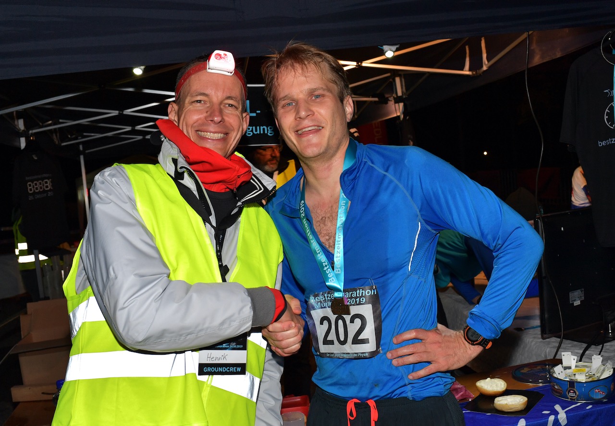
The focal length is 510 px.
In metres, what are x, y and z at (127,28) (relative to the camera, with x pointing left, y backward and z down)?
(0.81, -2.27, -0.83)

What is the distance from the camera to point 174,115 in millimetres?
2361

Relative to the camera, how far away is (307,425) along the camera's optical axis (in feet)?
7.13

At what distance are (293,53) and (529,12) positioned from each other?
1.34 meters

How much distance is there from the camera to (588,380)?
92.4 inches

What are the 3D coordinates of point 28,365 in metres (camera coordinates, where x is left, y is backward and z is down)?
(2.65, -4.79, 1.44)

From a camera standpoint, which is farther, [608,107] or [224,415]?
[608,107]

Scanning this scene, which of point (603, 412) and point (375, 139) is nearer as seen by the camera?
point (603, 412)

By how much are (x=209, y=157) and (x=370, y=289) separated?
0.80 m

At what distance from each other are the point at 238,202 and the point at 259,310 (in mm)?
551

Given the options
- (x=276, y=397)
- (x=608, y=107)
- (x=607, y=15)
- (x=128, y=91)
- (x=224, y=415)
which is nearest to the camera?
(x=224, y=415)

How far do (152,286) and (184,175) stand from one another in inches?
20.5

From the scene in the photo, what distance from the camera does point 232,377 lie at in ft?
5.92

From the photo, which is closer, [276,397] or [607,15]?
[276,397]

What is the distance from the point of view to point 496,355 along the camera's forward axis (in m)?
3.68

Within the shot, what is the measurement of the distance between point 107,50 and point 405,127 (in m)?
4.67

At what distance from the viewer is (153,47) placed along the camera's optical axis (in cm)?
233

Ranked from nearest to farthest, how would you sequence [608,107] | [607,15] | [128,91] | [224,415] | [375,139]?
[224,415]
[607,15]
[608,107]
[128,91]
[375,139]

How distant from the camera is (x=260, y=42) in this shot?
95.3 inches

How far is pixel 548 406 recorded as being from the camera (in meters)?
2.33

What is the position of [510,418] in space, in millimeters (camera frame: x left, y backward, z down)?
(-897, -2236, 907)

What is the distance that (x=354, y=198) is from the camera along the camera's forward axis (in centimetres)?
208

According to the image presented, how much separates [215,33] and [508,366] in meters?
2.69
